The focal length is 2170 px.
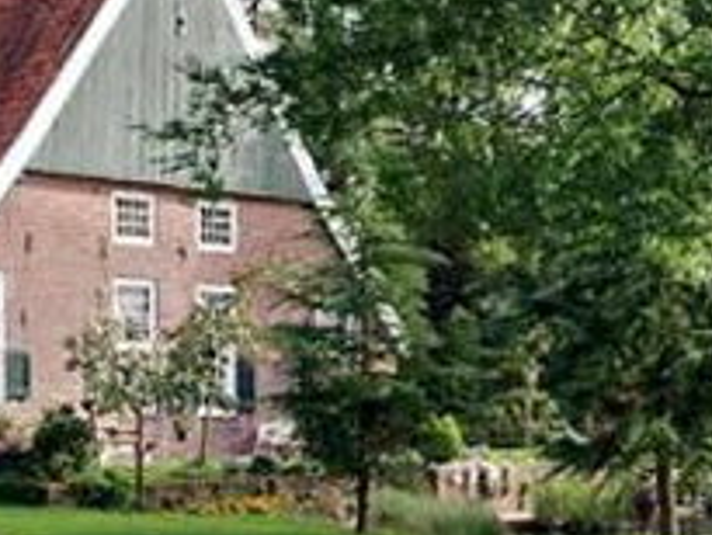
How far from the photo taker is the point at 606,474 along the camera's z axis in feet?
83.9

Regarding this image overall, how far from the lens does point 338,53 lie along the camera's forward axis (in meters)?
14.6

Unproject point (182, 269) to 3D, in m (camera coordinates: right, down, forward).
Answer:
(-2.90, 0.03, 36.15)

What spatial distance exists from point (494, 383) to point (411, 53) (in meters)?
14.1

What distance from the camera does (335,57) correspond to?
1461 cm

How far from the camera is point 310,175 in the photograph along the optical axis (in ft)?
125

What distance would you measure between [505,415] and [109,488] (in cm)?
590

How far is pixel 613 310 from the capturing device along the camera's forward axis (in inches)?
952

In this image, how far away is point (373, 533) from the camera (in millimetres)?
25230

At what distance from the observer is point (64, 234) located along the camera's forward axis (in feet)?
112

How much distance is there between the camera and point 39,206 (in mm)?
33714

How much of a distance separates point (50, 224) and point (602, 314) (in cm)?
1220

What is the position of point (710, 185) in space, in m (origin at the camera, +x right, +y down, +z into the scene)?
(2.36, -0.54, 14.71)

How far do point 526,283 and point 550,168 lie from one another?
13212 millimetres

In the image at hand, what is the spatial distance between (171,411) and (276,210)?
7.92m

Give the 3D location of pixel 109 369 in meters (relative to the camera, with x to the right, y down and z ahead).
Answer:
(-3.46, 1.44, 30.32)

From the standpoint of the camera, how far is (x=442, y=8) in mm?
14107
